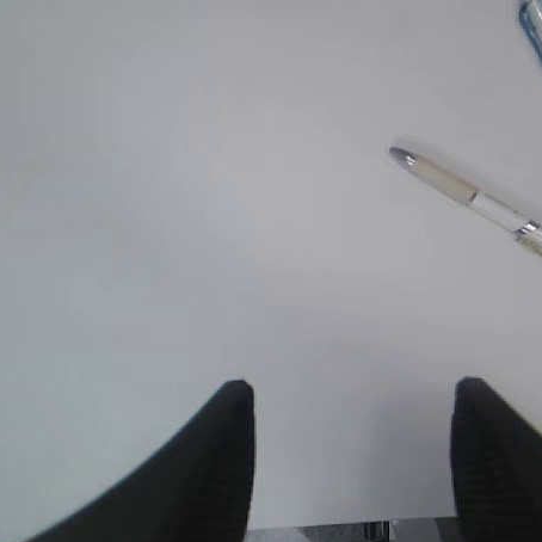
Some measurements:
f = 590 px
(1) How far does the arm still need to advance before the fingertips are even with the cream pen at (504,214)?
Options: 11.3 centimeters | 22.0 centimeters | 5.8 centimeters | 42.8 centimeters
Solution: 22.0 centimeters
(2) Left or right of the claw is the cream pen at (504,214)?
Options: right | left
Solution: right
